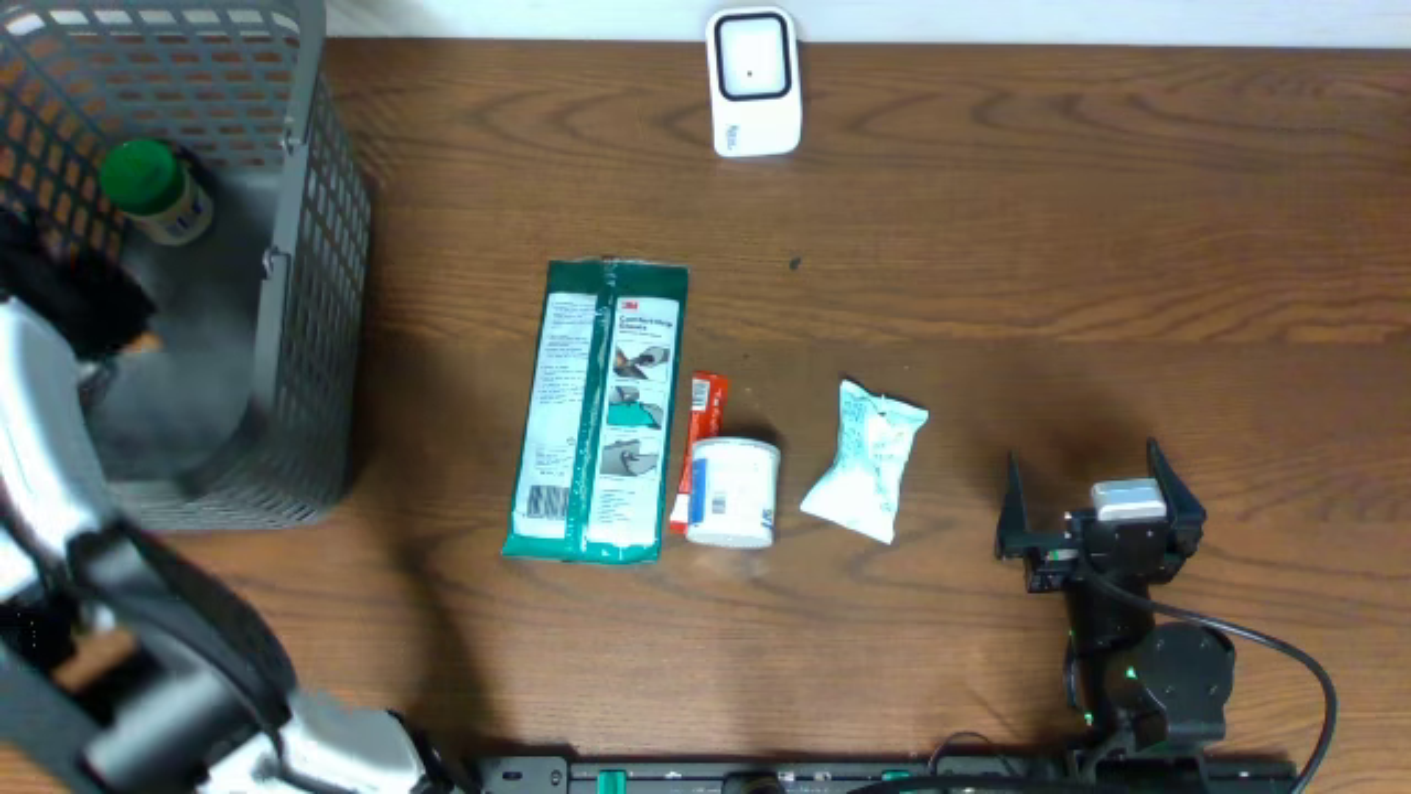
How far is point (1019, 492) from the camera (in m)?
0.74
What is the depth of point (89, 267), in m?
0.72
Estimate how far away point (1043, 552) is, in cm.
70.2
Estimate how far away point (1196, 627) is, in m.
0.60
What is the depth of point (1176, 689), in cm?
58.8
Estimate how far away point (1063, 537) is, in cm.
70.4
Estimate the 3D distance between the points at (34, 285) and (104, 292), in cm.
16.6
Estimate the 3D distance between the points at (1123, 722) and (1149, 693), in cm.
5.8
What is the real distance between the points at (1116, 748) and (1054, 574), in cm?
12.4
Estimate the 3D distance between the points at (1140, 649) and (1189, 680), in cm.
3.1
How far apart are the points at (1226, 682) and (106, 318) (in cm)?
77.3
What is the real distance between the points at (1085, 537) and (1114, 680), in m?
0.10
